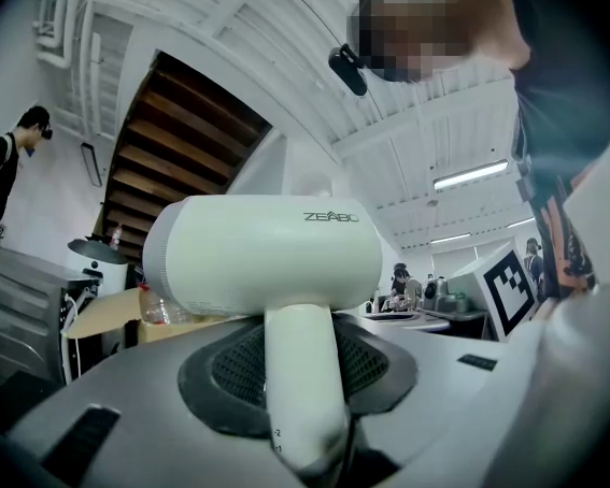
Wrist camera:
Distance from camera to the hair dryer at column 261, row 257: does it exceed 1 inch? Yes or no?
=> yes
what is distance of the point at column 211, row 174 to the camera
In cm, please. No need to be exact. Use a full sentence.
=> Looking through the camera, the point at column 211, row 174 is about 154 centimetres away.
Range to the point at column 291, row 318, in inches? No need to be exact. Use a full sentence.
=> The distance from the camera to the point at column 291, row 318 is 3 inches.
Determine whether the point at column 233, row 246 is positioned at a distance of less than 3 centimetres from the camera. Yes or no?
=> no
